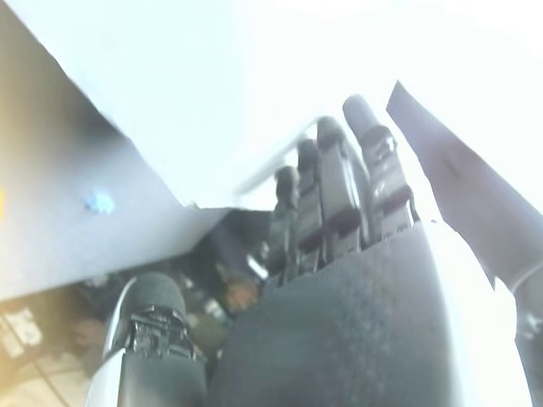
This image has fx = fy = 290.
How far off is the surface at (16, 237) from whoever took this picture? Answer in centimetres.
32.9 cm

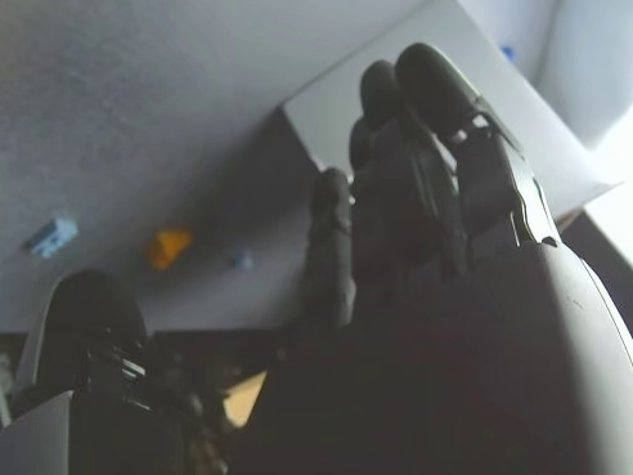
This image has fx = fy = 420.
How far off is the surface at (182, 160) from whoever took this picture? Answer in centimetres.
31.9 cm

